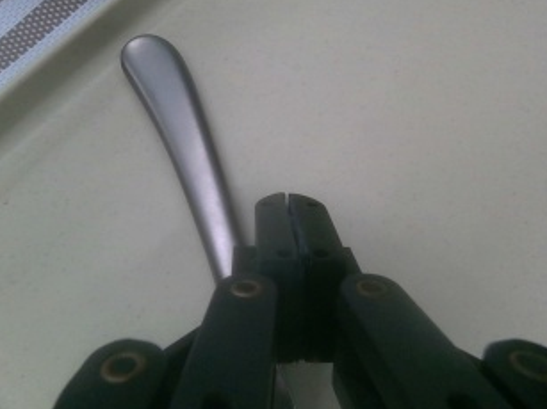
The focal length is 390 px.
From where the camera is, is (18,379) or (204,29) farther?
(204,29)

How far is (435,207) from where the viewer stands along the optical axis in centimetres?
12.2

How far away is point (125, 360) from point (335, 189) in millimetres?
81

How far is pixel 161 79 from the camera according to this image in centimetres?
12.2

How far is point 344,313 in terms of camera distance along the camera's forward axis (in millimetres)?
69

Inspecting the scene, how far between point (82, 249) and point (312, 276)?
72 mm

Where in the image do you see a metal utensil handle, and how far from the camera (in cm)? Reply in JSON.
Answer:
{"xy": [179, 130], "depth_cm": 11.8}

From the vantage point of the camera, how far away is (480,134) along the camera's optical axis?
12.8 cm

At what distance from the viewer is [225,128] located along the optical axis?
122 mm

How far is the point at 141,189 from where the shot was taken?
0.380ft

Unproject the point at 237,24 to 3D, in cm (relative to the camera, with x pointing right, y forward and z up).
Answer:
(-1.2, 13.1, 6.2)

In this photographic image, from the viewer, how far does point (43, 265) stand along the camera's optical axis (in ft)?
0.356

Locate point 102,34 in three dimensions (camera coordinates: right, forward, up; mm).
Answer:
(-55, 119, 54)

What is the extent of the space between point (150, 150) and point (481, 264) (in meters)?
0.106

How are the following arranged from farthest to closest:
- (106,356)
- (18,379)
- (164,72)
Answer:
(164,72) > (18,379) > (106,356)

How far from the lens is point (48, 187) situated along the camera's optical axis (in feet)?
0.372

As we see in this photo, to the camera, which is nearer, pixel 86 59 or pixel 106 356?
pixel 106 356

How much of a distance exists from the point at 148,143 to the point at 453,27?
0.365ft
